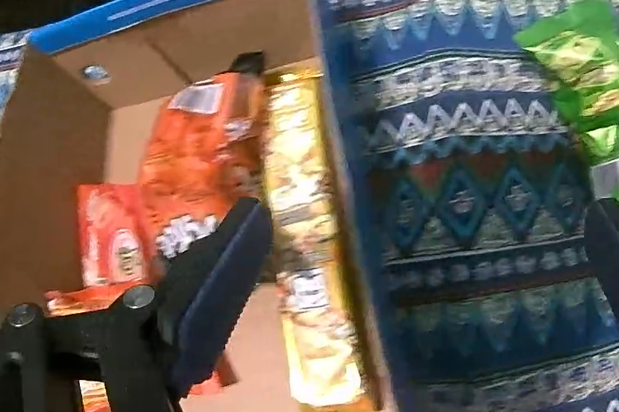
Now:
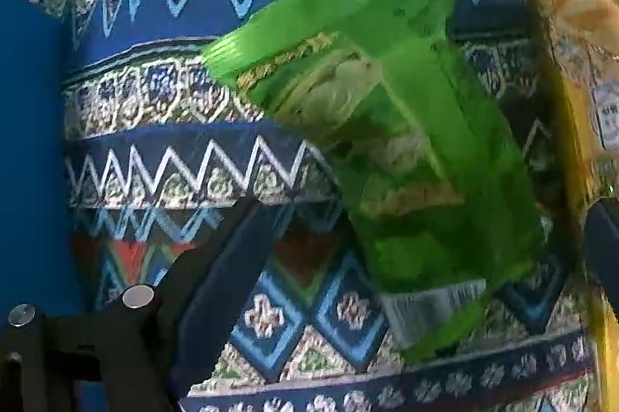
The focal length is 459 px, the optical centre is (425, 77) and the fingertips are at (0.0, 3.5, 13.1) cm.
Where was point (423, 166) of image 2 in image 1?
[617, 81]
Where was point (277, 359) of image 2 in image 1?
[525, 225]
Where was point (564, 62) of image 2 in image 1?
out of view
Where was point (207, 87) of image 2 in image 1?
[479, 73]
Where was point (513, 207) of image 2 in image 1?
out of view
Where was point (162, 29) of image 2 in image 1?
[446, 43]
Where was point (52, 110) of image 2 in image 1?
[347, 97]
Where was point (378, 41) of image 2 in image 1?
[595, 32]
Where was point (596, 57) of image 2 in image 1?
out of view
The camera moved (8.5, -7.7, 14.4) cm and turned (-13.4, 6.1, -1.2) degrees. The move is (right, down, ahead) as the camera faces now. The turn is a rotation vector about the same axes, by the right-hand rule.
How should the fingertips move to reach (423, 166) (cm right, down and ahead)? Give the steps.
Match in image 1: (617, 81)
Lens distortion: small
With the camera's turn undone = (617, 81) rotated by (13.4, -6.1, 1.2) degrees = (567, -23)
Shift in y = -23 − 166 = -189 px
Pixels from centre = -23 − 77 = -100 px
Depth = (focal length × move down − pixels from centre × move ahead) / shift = (459 × (-7.7) − (-100) × 14.4) / (-189) = (-3534.3 − (-1440)) / (-189) = -2094.3 / (-189) = 11.1 cm
Right of the camera = (x − centre x) × depth / focal length = (423 − 425) × 11.1 / 459 = 0.0 cm
Down from the camera = (y − centre y) × depth / focal length = (166 − 77) × 11.1 / 459 = 2.2 cm
Offset = (right, down, depth) − fingertips = (0.0, 2.2, 11.1) − (0.0, 3.5, 13.1) = (0.0, -1.3, -2.0) cm
If I closed now, would that point be between the fingertips? maybe
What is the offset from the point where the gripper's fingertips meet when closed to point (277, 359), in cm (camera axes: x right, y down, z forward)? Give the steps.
Match in image 1: (525, 225)
Lens distortion: too large to triangulate
Depth ≈ 14.0 cm
Right of the camera ≈ -5.5 cm
Down from the camera ≈ 10.4 cm
Offset = (right, down, depth) − fingertips = (-5.5, 10.4, 14.0) − (0.0, 3.5, 13.1) = (-5.5, 6.9, 0.9) cm
If I closed now, would that point be between the fingertips? no
